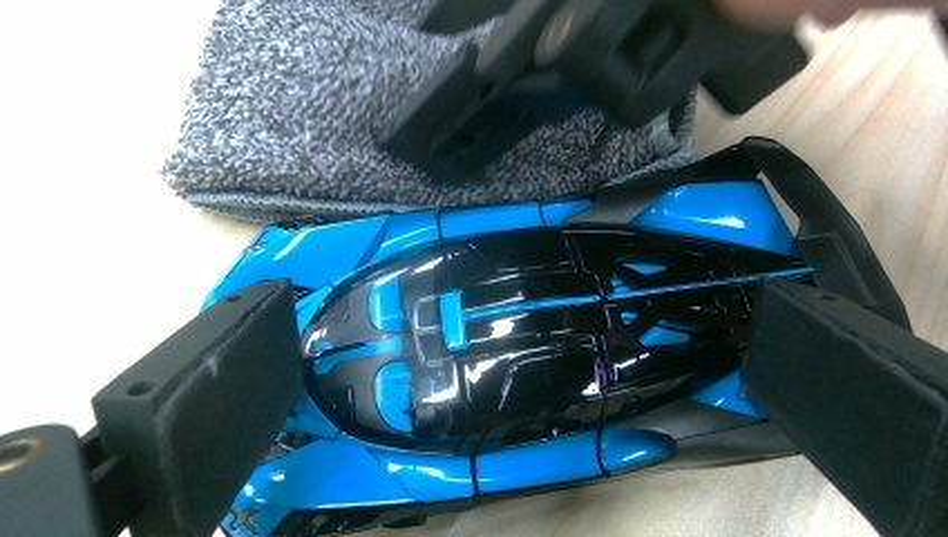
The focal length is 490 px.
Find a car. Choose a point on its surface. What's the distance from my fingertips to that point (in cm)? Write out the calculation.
Where the fingertips would meet: at (515, 300), depth: about 11.4 cm
Car: at (524, 330), depth: about 9.1 cm
Ahead = object depth - fingertip depth = 9.1 - 11.4 = -2.3 cm
Right of the fingertips: about 0.0 cm
Down from the fingertips: about 0.4 cm
Straight-line distance = sqrt(ahead^2 + right^2 + down^2) = sqrt((-2.3)^2 + 0.0^2 + 0.4^2) = 2.3 cm
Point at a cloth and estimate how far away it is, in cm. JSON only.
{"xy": [314, 66], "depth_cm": 12.5}
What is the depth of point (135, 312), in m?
0.127
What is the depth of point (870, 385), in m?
0.060
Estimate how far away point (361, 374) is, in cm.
9.7
